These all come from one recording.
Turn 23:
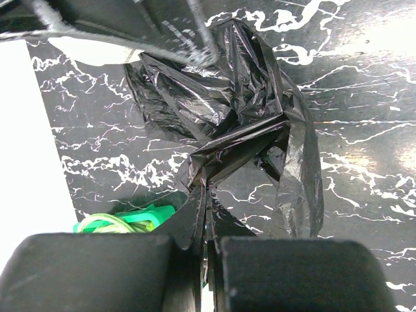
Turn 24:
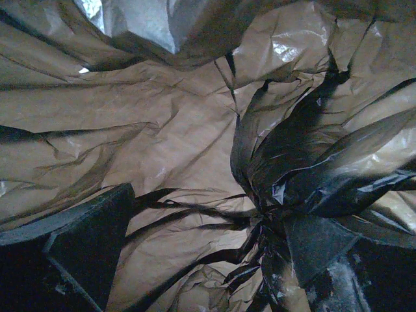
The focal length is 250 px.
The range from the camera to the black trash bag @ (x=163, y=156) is 19 cm.
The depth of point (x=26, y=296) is 7 cm.
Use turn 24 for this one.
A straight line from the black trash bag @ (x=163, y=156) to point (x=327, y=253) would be 13 cm long.
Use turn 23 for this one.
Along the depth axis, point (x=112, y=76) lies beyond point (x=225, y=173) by 27 cm.
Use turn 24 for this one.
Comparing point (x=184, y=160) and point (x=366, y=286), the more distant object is point (x=184, y=160).
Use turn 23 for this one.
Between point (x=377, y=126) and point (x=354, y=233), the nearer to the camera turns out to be point (x=377, y=126).
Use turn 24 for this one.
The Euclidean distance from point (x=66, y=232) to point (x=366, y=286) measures 9 cm.
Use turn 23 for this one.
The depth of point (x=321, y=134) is 30 cm.
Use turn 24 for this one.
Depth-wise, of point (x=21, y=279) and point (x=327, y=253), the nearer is point (x=21, y=279).
